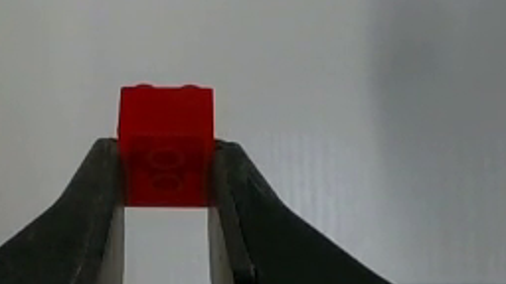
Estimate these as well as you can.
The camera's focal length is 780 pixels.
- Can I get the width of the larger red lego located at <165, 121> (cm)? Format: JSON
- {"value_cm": 1.5}
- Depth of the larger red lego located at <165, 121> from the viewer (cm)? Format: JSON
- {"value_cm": 12.9}
